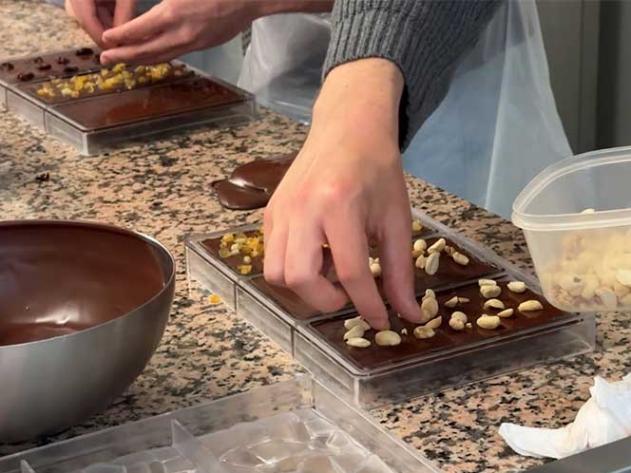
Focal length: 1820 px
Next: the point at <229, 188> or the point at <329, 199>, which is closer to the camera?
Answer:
Should be the point at <329, 199>.
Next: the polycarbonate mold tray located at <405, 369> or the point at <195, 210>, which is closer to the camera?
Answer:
Should be the polycarbonate mold tray located at <405, 369>.
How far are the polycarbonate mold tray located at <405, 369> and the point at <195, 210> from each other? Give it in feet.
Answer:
Looks like 1.3 feet.
